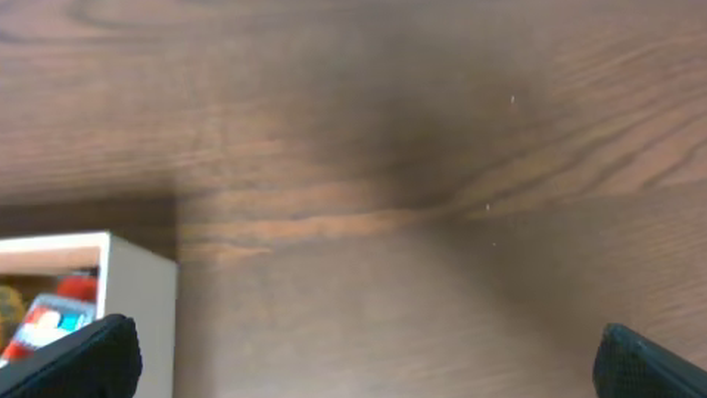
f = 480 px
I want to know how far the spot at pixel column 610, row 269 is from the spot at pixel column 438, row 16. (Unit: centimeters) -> About 25cm
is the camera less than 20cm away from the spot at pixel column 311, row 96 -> No
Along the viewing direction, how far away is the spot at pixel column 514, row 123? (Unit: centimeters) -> About 38cm
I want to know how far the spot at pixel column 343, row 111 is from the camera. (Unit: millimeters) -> About 389mm
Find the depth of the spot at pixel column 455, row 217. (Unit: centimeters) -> About 36cm
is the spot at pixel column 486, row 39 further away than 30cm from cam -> Yes
